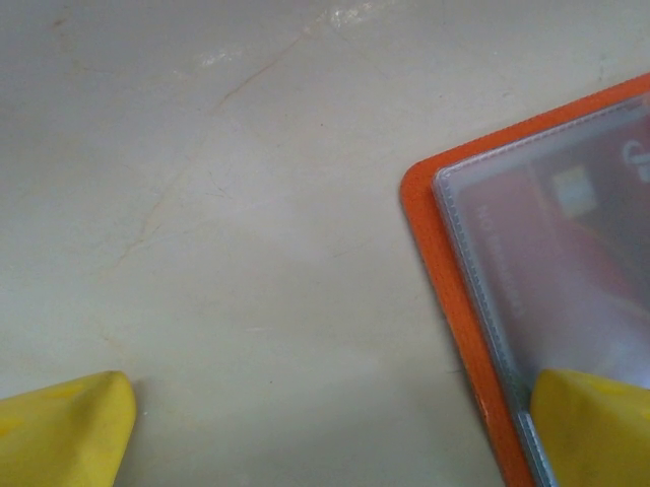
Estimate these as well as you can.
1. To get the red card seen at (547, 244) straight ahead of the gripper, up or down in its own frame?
up
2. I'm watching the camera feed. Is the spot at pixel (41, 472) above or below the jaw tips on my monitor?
below
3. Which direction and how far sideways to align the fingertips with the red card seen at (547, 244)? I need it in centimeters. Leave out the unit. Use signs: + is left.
-5.3
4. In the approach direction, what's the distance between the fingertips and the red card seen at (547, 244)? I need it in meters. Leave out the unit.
0.020
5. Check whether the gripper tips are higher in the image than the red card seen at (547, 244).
no
